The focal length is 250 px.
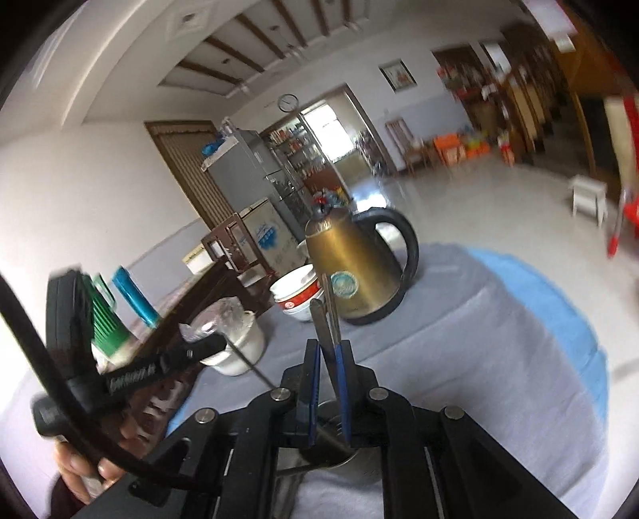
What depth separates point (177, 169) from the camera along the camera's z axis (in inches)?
87.42

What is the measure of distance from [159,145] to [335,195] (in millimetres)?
2982

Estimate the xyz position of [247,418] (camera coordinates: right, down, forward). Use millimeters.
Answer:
(-25, 45, 69)

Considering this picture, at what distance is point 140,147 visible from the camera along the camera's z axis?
1.747 meters

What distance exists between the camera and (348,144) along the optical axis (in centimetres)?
414.8

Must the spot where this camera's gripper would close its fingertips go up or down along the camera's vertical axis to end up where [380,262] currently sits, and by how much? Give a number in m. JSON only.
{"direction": "up", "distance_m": 0.071}

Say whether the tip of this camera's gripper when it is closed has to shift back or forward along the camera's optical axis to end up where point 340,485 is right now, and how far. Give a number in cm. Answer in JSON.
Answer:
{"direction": "forward", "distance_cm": 9.8}

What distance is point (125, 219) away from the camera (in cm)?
148.6

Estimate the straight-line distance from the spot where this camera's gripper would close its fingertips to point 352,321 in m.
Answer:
0.357

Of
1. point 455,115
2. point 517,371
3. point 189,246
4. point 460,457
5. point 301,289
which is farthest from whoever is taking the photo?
point 455,115

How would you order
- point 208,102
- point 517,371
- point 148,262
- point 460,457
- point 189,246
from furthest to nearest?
1. point 208,102
2. point 189,246
3. point 148,262
4. point 517,371
5. point 460,457

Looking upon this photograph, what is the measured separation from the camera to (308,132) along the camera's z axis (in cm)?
394.9

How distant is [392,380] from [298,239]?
267.4 cm

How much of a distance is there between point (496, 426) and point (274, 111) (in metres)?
4.928

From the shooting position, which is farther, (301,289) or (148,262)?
(148,262)

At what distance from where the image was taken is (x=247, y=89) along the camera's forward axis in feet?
7.297

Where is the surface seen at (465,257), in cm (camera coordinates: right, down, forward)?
(30.0, -5.1, 45.6)

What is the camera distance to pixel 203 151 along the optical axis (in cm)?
242.6

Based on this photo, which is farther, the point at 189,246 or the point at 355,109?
the point at 355,109

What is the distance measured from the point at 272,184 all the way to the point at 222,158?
2.461ft

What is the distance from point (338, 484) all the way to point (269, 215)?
2474 millimetres

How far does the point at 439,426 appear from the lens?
65 millimetres

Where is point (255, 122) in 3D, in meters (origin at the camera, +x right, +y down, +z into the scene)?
(-1.287, -3.003, 3.803)

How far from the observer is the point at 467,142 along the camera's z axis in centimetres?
297.9

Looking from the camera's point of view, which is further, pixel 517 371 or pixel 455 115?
pixel 455 115

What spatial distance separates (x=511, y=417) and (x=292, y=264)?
2.374m

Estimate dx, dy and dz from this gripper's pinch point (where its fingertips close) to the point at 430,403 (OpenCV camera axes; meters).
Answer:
(0.137, 0.120, 0.139)
